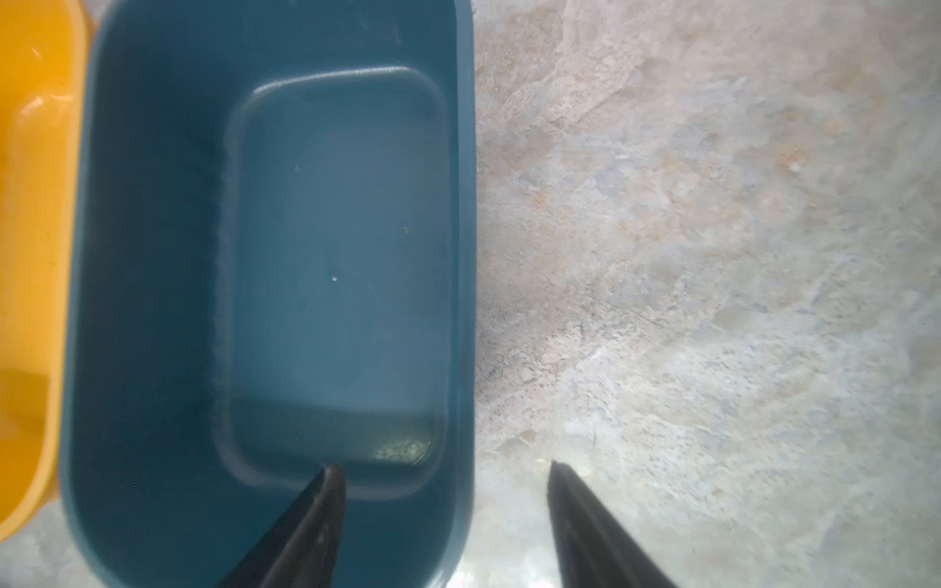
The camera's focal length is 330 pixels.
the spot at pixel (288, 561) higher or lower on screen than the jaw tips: Lower.
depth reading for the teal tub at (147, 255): 15.4 cm.
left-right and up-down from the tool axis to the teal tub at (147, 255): Left by 13.7 cm, up by 3.3 cm.
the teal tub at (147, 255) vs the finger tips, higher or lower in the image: Higher.
